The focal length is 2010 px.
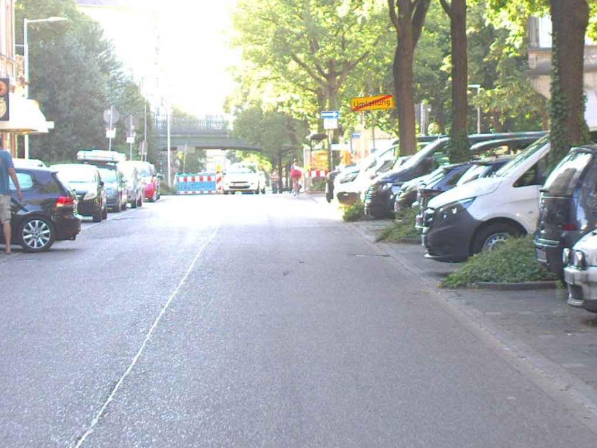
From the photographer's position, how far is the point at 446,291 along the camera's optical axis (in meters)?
22.8

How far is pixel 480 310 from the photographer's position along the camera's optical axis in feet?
65.9

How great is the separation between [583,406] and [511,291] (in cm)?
963

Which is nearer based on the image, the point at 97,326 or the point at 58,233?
the point at 97,326

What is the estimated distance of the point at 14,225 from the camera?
110ft

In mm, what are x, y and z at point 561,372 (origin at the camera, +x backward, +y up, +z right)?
(-14371, -1050, 1882)

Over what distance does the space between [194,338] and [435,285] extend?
744cm

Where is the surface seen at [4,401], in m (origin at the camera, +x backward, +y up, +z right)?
(-12.74, -1.12, -1.86)

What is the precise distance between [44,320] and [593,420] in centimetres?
846

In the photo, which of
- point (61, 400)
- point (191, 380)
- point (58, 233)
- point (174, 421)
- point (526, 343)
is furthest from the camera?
point (58, 233)

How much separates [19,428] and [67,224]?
22720 mm

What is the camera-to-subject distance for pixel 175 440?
10913 mm

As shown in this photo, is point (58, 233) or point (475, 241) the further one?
point (58, 233)

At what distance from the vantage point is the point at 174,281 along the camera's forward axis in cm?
2427

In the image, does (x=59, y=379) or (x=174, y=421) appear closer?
(x=174, y=421)

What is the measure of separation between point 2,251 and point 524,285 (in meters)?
12.2

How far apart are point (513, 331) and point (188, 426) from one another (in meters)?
6.59

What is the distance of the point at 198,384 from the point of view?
44.6 ft

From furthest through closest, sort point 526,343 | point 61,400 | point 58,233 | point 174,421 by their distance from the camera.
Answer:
point 58,233, point 526,343, point 61,400, point 174,421

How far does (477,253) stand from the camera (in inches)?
979

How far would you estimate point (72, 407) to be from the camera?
1251cm

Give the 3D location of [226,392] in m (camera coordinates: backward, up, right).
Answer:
(-13.16, -1.09, -0.47)

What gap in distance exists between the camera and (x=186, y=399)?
12.8m
